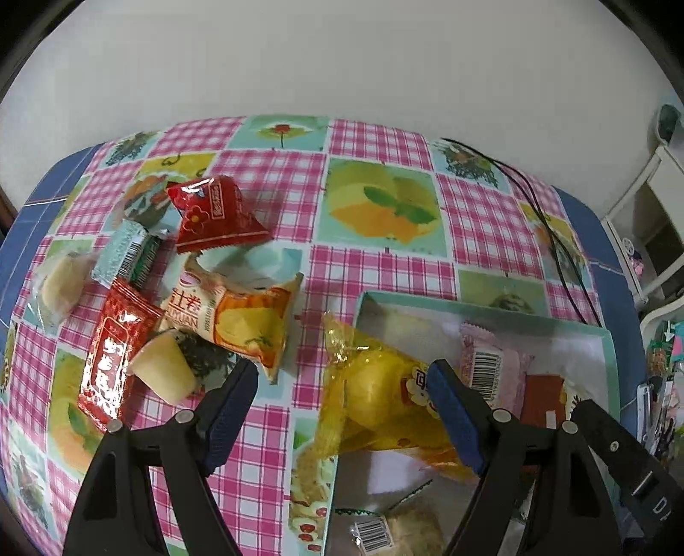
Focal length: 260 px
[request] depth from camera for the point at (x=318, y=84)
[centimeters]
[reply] Maybe 25.9 cm.
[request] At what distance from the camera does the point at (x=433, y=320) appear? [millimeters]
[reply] Looks like 179 mm.
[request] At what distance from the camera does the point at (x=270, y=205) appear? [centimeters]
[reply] Looks like 21.8 cm.
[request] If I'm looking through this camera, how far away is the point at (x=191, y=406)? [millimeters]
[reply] Looks like 145 mm.
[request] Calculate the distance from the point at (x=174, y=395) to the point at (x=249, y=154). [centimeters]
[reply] The distance is about 24.8 cm.
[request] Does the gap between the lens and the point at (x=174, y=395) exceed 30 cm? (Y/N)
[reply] N
